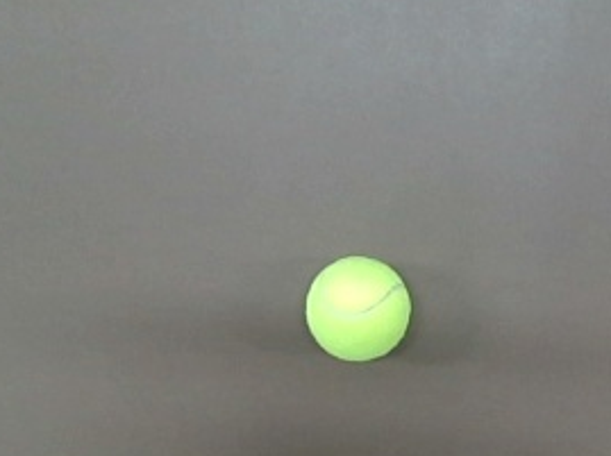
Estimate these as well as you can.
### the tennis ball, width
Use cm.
It's about 6.4 centimetres across.

